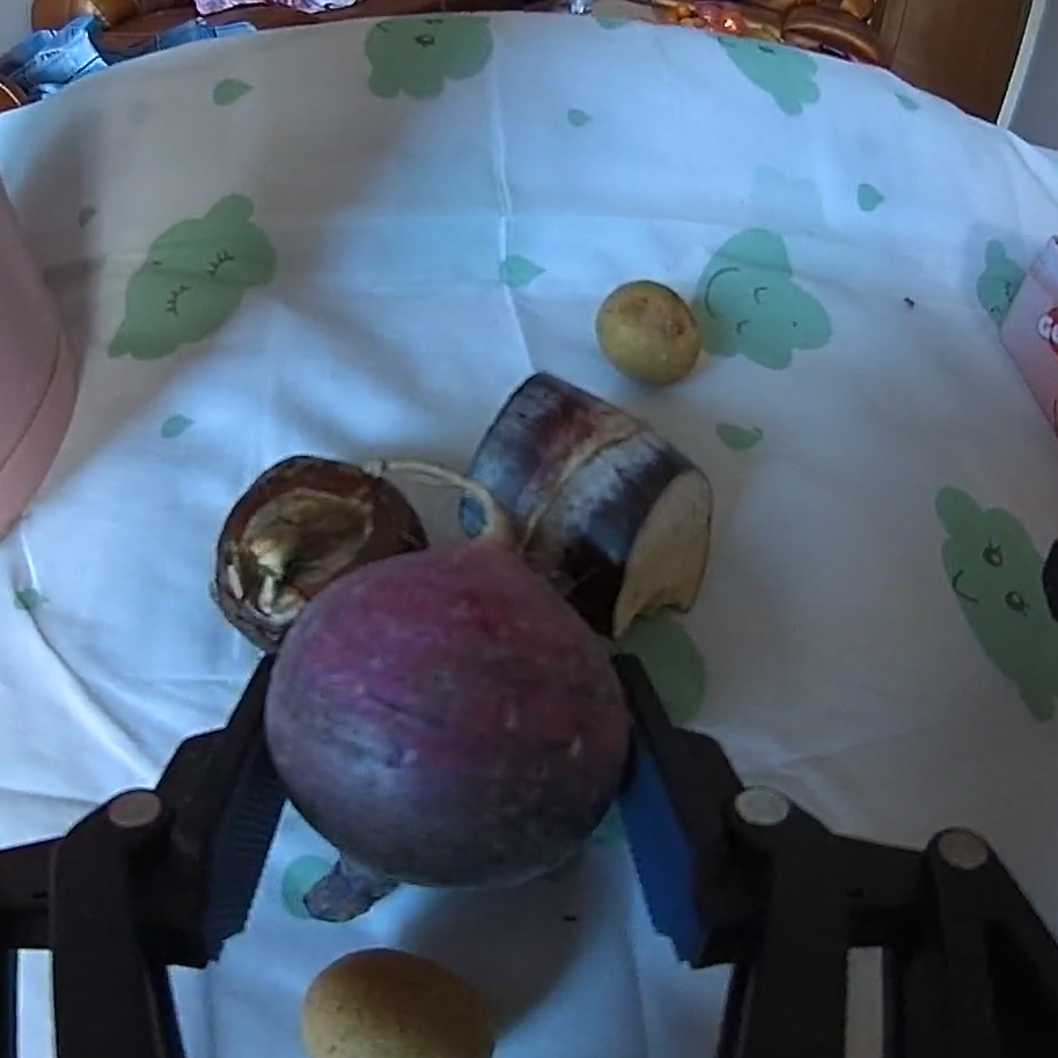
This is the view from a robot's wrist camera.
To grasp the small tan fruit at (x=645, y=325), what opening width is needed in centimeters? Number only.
2.9
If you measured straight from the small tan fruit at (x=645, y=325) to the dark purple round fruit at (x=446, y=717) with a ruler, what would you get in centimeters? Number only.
12.5
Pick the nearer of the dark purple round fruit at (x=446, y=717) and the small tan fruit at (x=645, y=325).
dark purple round fruit
